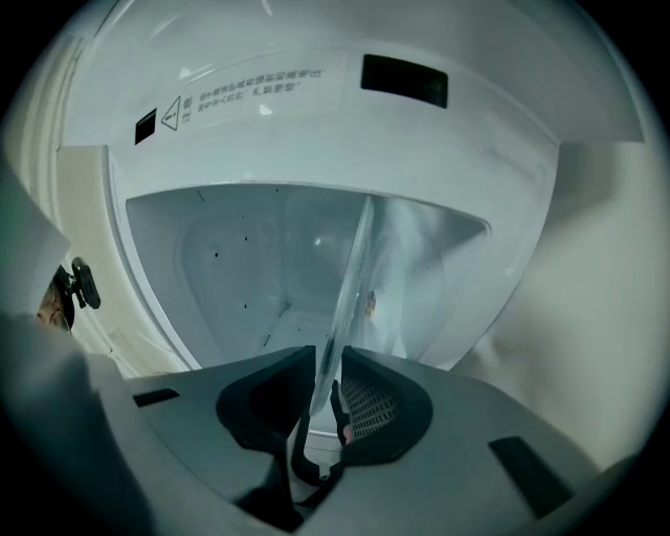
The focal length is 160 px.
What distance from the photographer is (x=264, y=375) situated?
5.7cm

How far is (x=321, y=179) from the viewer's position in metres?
0.040

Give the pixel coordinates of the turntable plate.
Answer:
(357, 276)

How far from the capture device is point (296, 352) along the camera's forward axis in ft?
0.274

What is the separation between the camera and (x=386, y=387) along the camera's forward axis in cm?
5.8

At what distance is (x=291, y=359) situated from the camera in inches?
2.92

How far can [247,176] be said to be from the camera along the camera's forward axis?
0.138 feet

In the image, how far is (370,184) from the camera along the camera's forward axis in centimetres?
3.8
